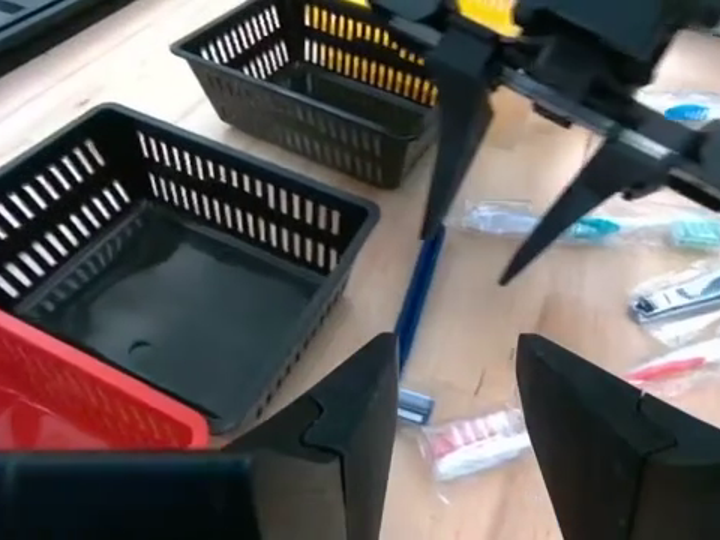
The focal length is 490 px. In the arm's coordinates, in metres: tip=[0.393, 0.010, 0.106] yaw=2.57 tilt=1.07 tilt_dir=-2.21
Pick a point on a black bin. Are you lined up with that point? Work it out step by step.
Black bin: at (314, 81)
Where the gripper would land, going straight down: (410, 505)
Offset right in the image ≈ -0.076 m
Offset up in the image ≈ 0.278 m
Image right, in the arm's axes = (cos(yaw), sin(yaw)) = (cos(2.57), sin(2.57)) = (-0.841, 0.541)
Image up, in the arm's axes = (-sin(yaw), cos(yaw)) = (-0.541, -0.841)
Move = offset right * image right + offset up * image up = -0.076 * (-0.841, 0.541) + 0.278 * (-0.541, -0.841) = (-0.086, -0.275) m
Target = tip + move = (0.393, 0.010) + (-0.086, -0.275) = (0.307, -0.265) m
Length of the move = sqrt((-0.086)^2 + (-0.275)^2) = 0.288 m
Lined up (within 0.02 m)? 0.288 >= 0.02, so no
